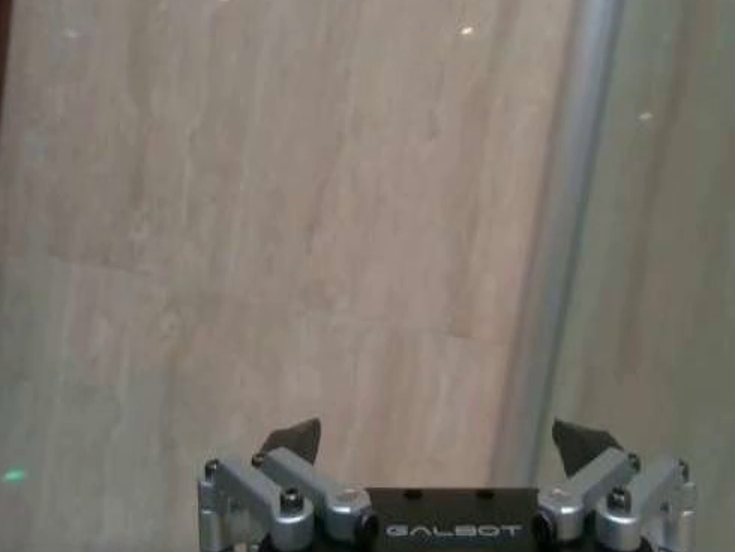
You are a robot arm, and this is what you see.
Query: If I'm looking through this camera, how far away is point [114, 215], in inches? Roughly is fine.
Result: I'd say 17 in.
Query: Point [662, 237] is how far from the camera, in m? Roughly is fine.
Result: Approximately 0.60 m.
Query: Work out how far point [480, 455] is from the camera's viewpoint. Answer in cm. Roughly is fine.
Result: I'd estimate 58 cm.
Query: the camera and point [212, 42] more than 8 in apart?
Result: yep
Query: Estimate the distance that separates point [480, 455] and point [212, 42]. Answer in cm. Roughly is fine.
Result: ~44 cm
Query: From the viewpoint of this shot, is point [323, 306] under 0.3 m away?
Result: nope
